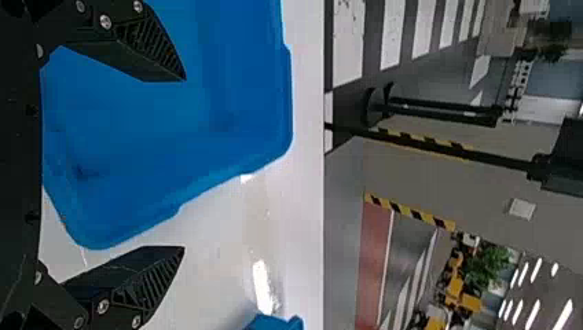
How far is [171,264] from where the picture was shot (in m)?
0.162

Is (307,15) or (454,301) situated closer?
(307,15)

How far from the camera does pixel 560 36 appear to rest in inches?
326.64

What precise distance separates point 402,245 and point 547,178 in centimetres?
342.3

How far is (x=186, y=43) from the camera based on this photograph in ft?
0.994

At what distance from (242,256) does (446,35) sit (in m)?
4.151

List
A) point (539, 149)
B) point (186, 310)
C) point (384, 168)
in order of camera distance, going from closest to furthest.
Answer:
point (186, 310)
point (539, 149)
point (384, 168)

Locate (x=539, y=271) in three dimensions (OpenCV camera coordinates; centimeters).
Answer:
(595.9, 259.5, 708.9)

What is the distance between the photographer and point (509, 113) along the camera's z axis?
379.73 inches

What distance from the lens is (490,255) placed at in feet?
29.179

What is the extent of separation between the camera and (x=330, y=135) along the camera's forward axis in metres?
2.071

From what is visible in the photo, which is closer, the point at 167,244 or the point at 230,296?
the point at 167,244

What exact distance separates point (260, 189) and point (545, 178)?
1369 mm

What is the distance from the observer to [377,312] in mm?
4293

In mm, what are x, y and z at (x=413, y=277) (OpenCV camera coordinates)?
(2334, 2182, 5696)

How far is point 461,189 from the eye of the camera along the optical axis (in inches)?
87.33

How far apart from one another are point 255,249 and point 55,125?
12.89 inches

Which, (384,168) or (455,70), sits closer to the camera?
(384,168)

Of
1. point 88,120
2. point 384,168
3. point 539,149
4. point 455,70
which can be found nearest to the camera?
point 88,120

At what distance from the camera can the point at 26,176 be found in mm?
87

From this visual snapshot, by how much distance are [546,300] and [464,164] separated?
6341 mm

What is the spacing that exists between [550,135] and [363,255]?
195.8cm

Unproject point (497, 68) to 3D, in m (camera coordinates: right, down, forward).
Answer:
(5.384, -2.520, 7.735)
